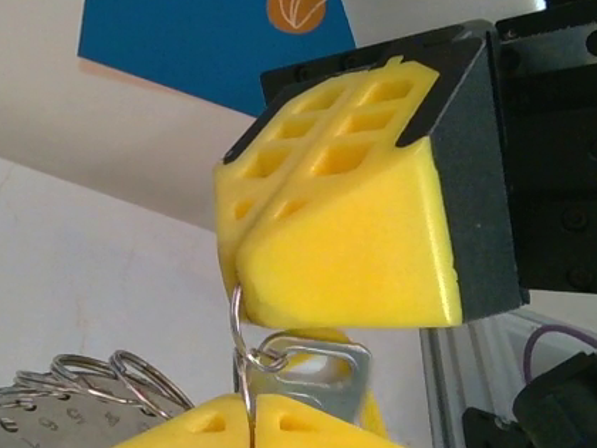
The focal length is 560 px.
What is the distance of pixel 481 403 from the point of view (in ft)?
1.842

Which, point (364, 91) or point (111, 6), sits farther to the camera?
point (111, 6)

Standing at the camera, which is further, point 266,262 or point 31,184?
point 31,184

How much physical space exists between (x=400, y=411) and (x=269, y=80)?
418 millimetres

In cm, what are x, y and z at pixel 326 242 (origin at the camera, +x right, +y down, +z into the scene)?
(0.4, 0.3, 9.3)

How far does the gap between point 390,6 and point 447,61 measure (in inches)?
1.71

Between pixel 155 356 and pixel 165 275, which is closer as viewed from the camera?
pixel 155 356

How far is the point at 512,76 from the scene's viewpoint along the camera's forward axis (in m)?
0.139

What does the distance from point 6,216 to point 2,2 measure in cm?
25.9

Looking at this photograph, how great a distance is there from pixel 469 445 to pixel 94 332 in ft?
1.125

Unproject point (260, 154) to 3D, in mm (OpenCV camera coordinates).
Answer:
(-8, -15, 120)

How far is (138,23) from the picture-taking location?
1.994 feet

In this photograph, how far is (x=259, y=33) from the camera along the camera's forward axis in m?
0.601

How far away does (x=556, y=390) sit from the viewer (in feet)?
1.302

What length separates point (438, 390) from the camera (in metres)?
0.557

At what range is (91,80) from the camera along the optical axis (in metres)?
0.644

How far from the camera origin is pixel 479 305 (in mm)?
110

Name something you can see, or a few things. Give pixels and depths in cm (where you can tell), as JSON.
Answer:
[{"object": "thin wire keyring", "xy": [238, 329]}, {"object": "key", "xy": [329, 367], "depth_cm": 10.2}, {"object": "perforated metal tag", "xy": [26, 424]}]
